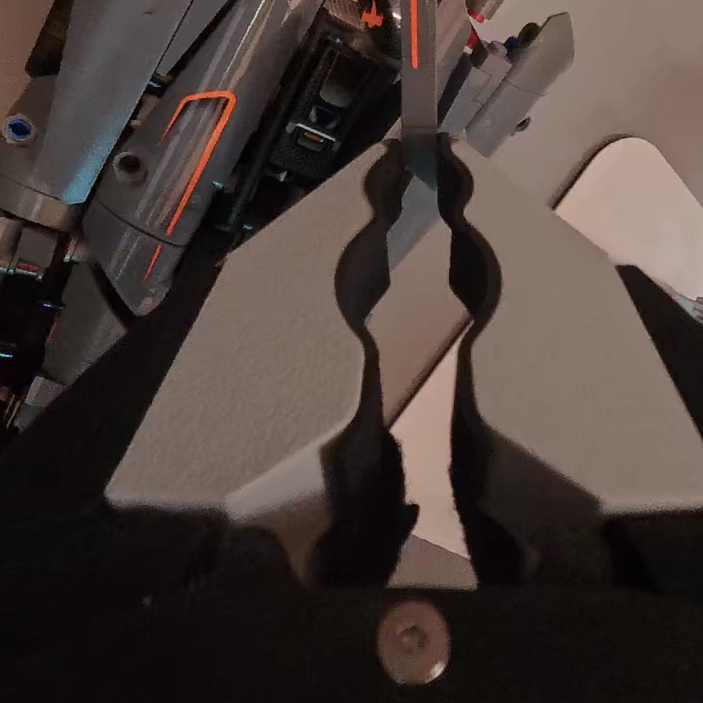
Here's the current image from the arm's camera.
> Would you say point (x=2, y=160) lies more than 0.1 m from where the camera is? (Y/N)
Y
> Would you say the grey strip seen at (x=419, y=23) lies more than 0.2 m from where the camera is? (Y/N)
N
> Would you say point (x=378, y=125) lies more than 0.063 m from where the camera is? (Y/N)
Y
